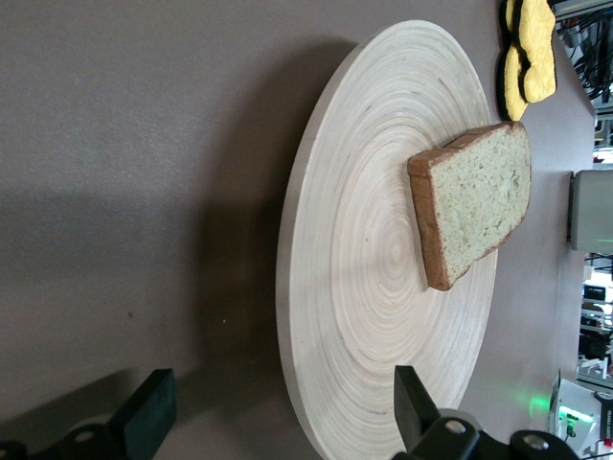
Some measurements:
distant one of the spot at pixel [338, 380], the spot at pixel [58, 190]: spot at pixel [338, 380]
the spot at pixel [153, 27] camera range (cm): 14
depth reading for the spot at pixel [105, 290] (cm): 14
camera-to-spot at pixel [118, 284] distance (cm): 14
